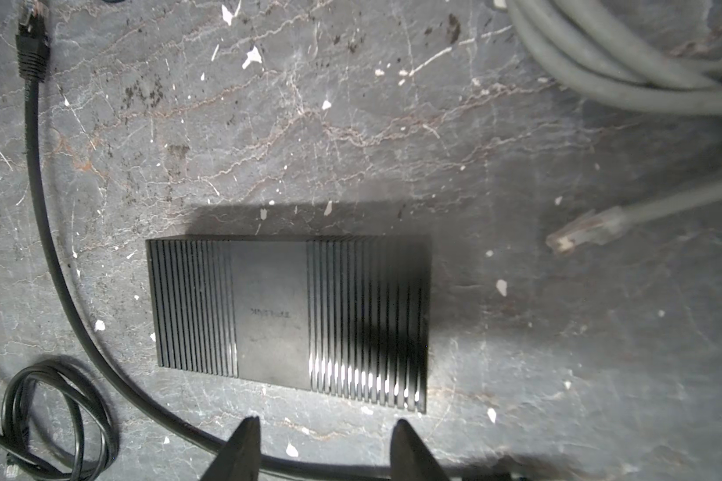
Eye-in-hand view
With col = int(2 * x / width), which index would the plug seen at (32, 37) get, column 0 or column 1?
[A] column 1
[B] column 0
B

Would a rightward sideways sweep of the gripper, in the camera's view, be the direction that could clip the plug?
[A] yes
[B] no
B

